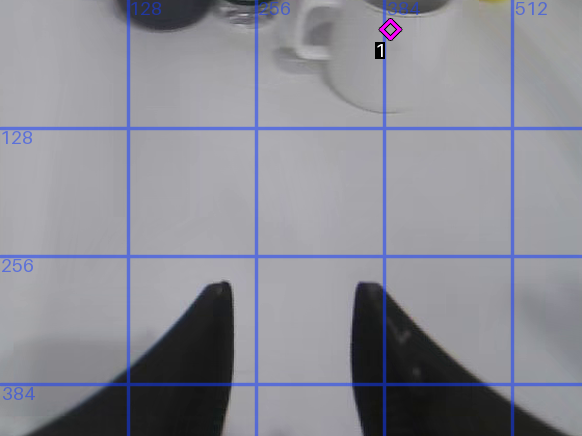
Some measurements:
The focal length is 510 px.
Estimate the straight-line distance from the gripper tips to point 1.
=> 272 mm
